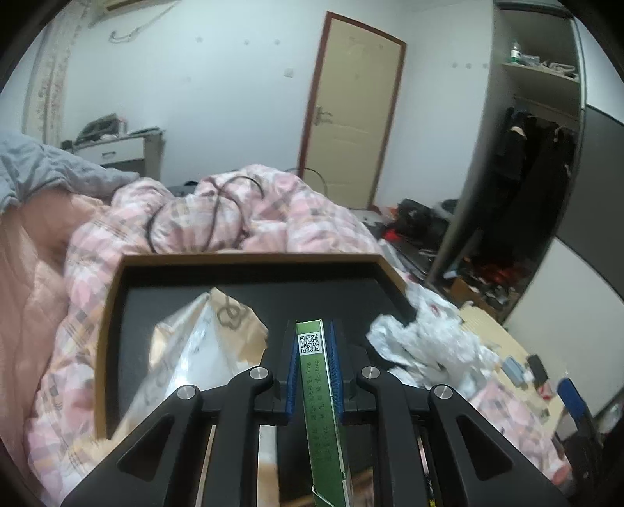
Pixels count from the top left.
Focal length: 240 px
The surface at [423, 374] — depth, in centimeters?
18.0
Compute the depth of the cardboard tray near [234, 259] in camera coordinates. (Unit: centimeters)
23.5
Which one is less deep in the scene, the white plastic bag near [429, 343] or the thin green pack near [318, 394]?
thin green pack
So which is further, the surface at [393, 307] or the surface at [380, 68]?
surface at [380, 68]
Next: the surface at [248, 357] or the surface at [187, 110], which is closer to the camera?
surface at [248, 357]
Distance of the surface at [117, 189] from the lens, in centimeters?
53.5
Find the depth of the surface at [411, 175]. (Unit: centimeters)
198.0
Now find how far the white plastic bag near [429, 343] is from the cardboard tray near [234, 259]. (Unit: centimeters)
19.8
